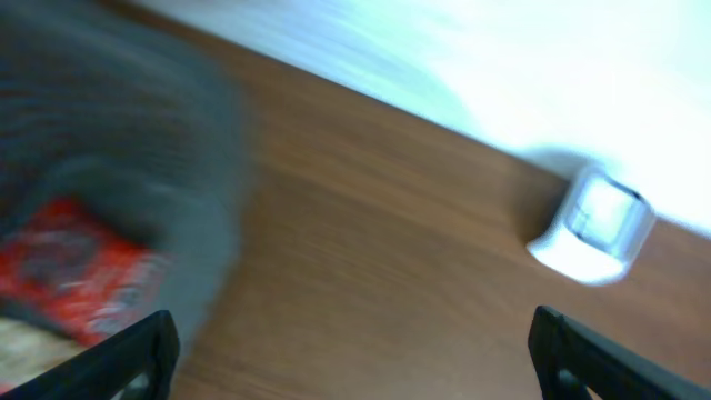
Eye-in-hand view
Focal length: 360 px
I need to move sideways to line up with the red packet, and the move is 289mm left.
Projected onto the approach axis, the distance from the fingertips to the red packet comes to 227mm.
